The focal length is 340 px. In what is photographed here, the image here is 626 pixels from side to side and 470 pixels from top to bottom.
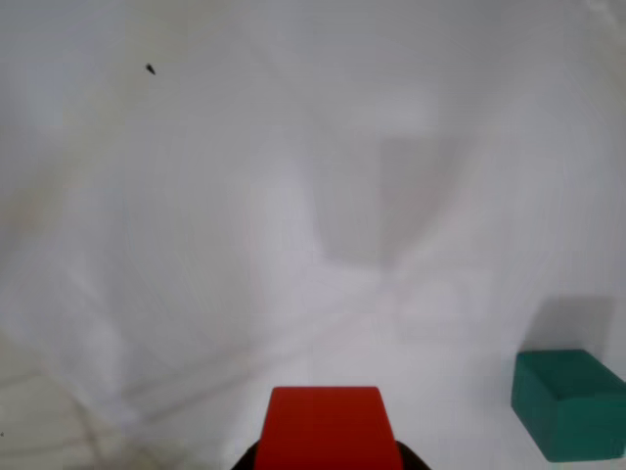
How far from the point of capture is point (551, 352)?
0.22m

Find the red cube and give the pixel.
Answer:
(328,427)

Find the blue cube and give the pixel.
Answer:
(569, 401)
